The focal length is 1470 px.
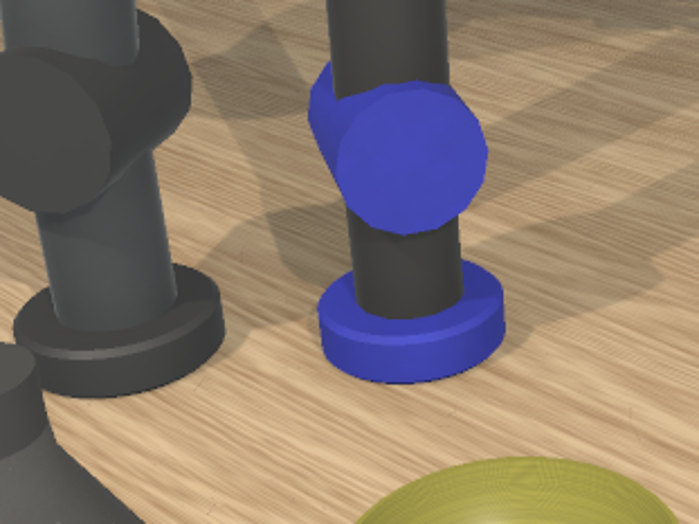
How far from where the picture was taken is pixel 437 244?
36.47 inches

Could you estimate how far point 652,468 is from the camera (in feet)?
2.705

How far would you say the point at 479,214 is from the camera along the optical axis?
115.6 centimetres

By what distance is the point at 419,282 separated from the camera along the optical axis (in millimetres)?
932

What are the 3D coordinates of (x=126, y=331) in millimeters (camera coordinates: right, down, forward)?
(-137, 44, 969)

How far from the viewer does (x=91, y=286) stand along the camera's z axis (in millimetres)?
959

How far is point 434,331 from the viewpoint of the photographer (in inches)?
36.39

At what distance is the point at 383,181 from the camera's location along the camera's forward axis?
882 millimetres

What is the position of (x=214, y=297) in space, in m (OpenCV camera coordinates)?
(-0.087, 0.023, 1.002)

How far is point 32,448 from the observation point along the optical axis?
36.4cm

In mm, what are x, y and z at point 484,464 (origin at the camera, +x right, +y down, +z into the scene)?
(68, 103, 752)

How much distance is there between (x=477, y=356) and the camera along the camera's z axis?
94.2 centimetres
